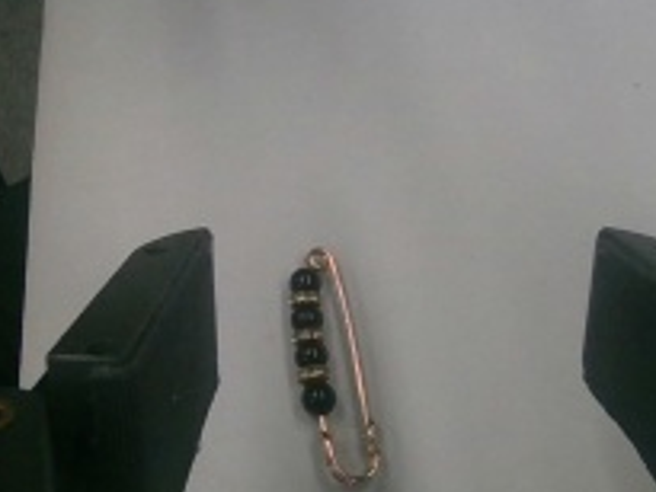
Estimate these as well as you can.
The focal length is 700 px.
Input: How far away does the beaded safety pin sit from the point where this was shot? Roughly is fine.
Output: 16 cm.
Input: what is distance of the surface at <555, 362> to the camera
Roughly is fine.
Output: 16 cm.
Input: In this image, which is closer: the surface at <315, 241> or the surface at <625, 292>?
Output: The surface at <625, 292>.
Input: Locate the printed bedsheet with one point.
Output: Not in this picture.
